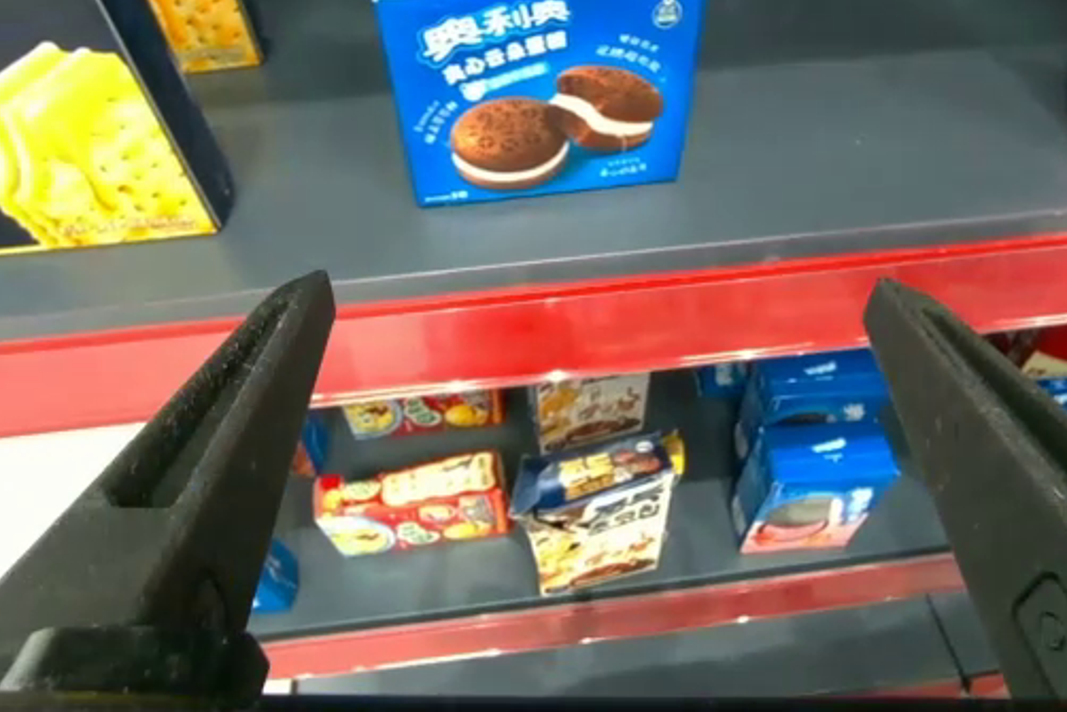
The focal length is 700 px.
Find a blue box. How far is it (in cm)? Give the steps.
Position in the image: (498, 18)
Edges: (392, 76), (693, 76)
Size in the image = 693 - 392 = 301 px
True size ~ 10.9 cm
Distance = focal length * true size / size in the image = 700 * 10.9 / 301 = 25.3 cm
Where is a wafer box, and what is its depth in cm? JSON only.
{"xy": [41, 149], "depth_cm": 24.1}
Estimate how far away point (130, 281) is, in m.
0.264
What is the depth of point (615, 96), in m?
0.259
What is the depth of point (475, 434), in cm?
64.8
